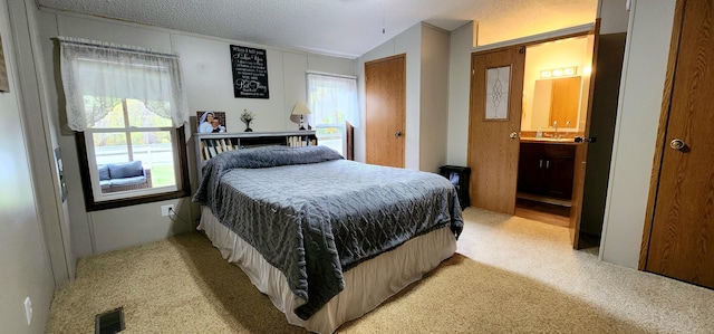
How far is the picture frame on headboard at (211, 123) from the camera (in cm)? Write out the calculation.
Edge pixels: (197, 122), (225, 122)
Physical span ~ 29.9 cm
Span in pixels = 225 - 197 = 28 px
Focal length ~ 290 px
Distance = focal length * physical span / span in pixels = 290 * 29.9 / 28 = 309.7 cm
